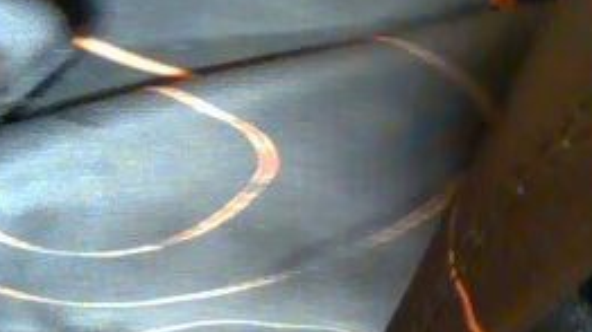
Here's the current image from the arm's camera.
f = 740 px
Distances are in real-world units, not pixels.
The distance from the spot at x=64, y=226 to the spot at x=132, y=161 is 0.018m.
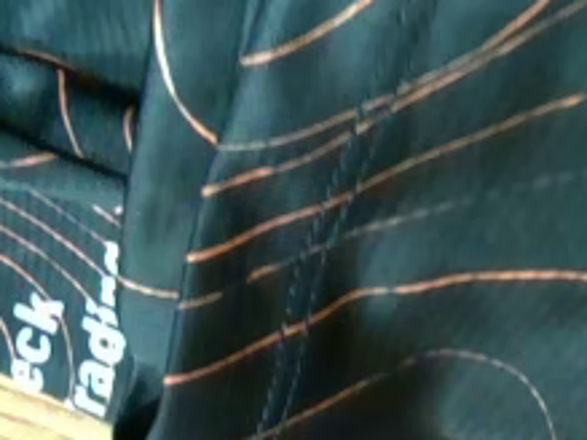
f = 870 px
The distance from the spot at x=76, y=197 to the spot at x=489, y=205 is 0.068m.
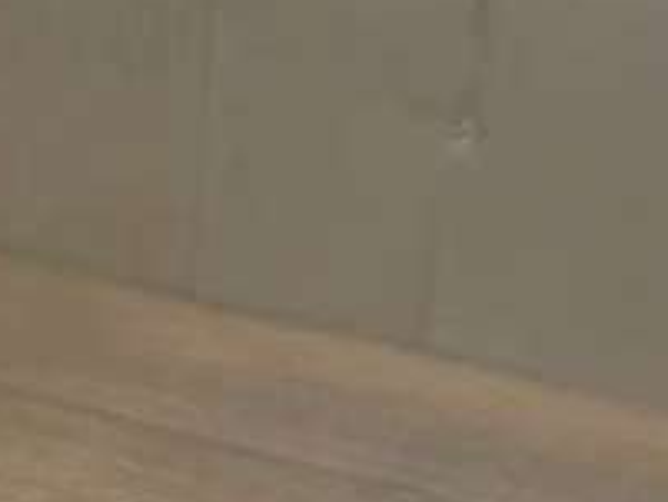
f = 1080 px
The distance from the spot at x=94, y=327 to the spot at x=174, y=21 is 0.180m.
